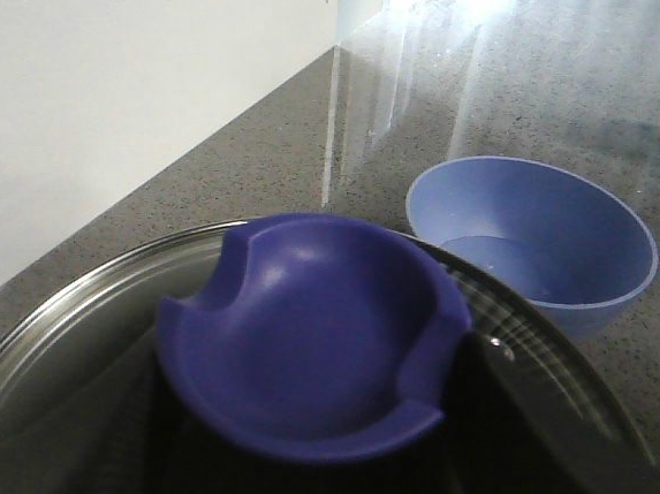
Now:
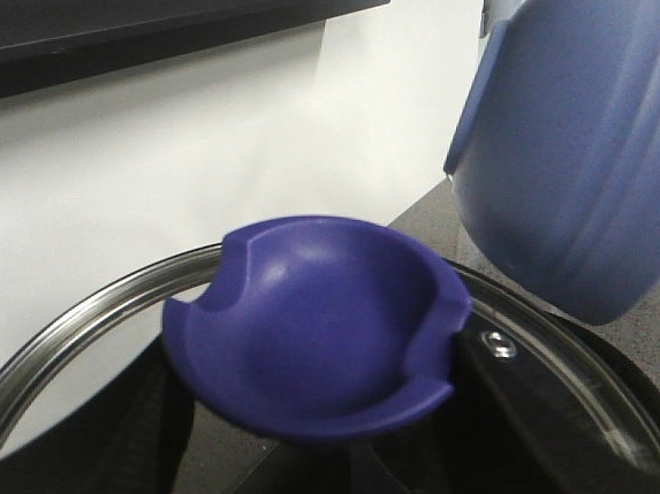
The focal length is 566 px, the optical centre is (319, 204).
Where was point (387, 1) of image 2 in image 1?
out of view
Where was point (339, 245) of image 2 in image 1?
moved
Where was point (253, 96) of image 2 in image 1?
out of view
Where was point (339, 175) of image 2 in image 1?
[132, 40]
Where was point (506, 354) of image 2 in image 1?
on the gripper
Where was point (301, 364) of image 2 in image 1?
moved
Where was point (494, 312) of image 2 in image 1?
moved
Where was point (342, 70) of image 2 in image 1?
out of view
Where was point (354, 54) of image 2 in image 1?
out of view
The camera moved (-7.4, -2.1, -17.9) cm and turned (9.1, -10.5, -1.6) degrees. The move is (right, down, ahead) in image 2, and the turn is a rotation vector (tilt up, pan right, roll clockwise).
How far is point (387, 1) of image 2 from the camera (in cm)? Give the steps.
In image 1: out of view, so can't triangulate
Depth by eye ~ 48.1 cm
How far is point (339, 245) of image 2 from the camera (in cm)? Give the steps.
In image 1: it moved, so can't triangulate
Depth by eye ~ 13.5 cm
